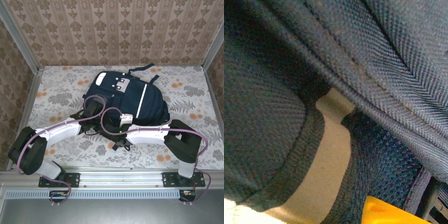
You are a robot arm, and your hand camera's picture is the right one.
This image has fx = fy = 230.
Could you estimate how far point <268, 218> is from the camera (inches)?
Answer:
~6 inches.
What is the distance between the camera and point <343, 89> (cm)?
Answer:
~6 centimetres.
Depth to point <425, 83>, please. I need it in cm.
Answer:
~7 centimetres.
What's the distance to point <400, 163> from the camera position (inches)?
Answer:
~4 inches.
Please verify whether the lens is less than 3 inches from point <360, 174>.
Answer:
Yes.
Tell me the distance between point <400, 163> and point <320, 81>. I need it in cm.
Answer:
~5 centimetres.
